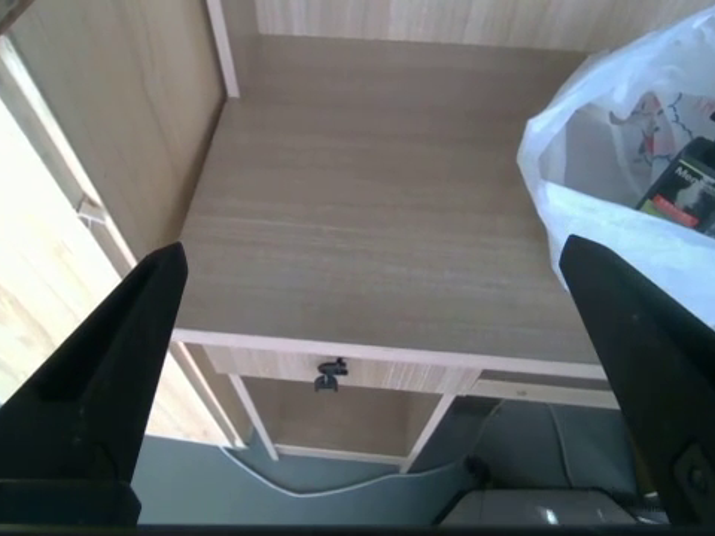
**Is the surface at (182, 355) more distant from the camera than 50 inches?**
no

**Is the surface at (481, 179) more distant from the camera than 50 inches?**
no

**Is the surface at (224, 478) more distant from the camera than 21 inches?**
yes

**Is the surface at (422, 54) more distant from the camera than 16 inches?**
yes

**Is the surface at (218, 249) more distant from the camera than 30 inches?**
no

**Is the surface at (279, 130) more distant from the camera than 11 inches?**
yes

